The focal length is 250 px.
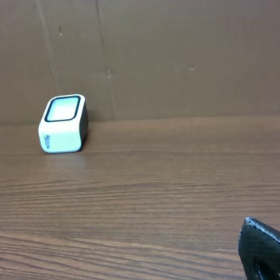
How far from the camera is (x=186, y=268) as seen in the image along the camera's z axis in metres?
0.274

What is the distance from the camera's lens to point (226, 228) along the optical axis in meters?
0.319

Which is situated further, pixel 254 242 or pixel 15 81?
pixel 15 81

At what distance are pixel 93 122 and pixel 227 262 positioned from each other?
478 mm

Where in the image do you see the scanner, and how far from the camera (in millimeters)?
[62, 123], 511 millimeters

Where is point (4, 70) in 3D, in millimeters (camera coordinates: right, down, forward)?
(-366, -188, 645)

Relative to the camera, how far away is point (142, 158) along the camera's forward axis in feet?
1.576

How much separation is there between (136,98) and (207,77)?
0.170 meters

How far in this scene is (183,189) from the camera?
0.392 metres

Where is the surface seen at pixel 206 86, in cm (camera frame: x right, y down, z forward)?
(15.0, -12.2, 59.3)

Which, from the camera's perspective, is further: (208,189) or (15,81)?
(15,81)

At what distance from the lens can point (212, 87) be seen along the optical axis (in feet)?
1.944

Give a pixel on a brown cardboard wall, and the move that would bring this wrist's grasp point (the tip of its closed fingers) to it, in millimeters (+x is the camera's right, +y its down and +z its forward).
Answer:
(180,54), offset (99, -224, 475)

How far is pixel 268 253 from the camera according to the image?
0.081 metres

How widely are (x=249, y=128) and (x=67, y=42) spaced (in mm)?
454

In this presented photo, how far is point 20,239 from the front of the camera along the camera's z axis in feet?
1.065

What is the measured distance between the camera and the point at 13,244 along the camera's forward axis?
31.7cm

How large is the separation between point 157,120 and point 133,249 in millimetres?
380

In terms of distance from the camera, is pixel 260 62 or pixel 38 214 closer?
pixel 38 214
